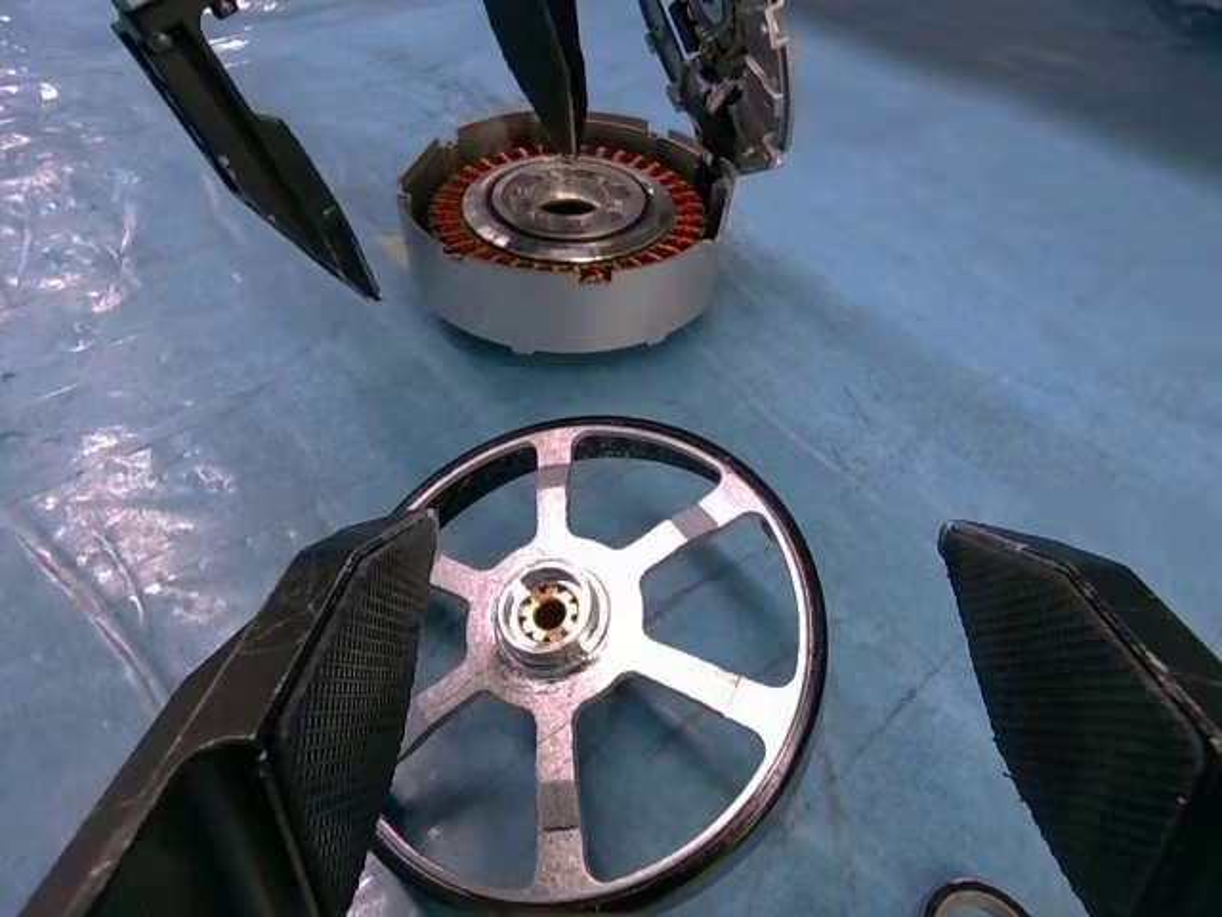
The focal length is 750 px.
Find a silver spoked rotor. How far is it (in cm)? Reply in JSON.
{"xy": [558, 639], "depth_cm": 12.1}
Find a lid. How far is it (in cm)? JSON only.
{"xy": [722, 48], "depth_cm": 19.1}
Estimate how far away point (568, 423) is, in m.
0.146
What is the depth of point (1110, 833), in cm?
6.8
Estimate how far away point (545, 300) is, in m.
0.191
